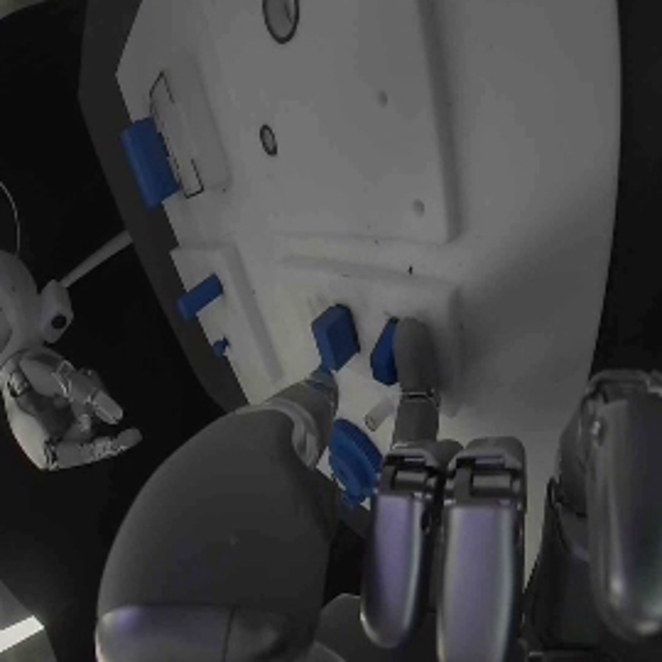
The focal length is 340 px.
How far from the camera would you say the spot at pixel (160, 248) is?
It's roughly 479 mm from the lens.
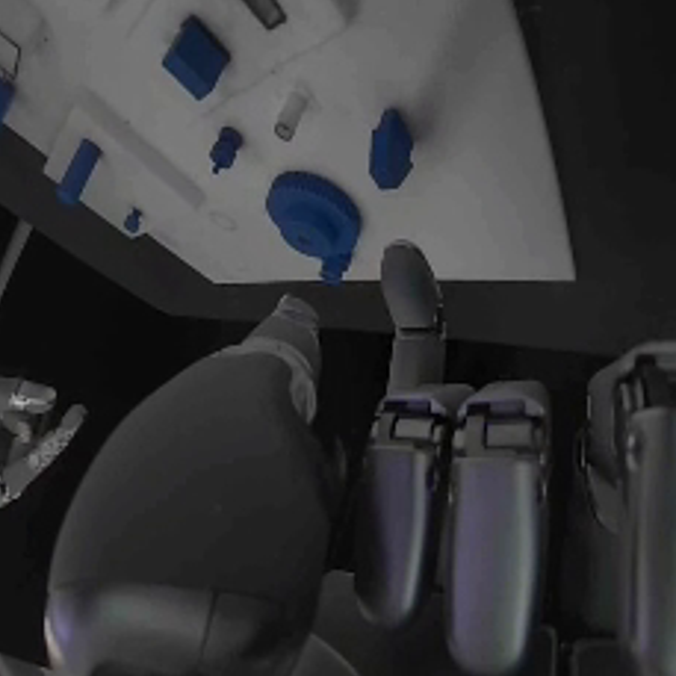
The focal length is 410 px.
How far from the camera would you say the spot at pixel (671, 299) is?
It's roughly 183 mm from the lens.
